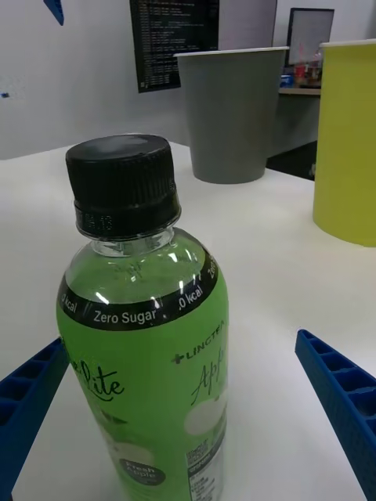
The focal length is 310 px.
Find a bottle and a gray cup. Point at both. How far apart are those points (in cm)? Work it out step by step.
Bottle: pixel (144, 321), depth ≈ 8.9 cm
Gray cup: pixel (230, 110), depth ≈ 53.4 cm
Offset across the image ≈ 28.3 cm
Depth offset = 53.4 − 8.9 = 44.5 cm
Distance = √(offset across the image² + depth offset²) = √(28.3² + 44.5²) = 52.7 cm
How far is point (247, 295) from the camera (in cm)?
33.8
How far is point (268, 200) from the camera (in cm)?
54.6
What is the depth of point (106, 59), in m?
1.73
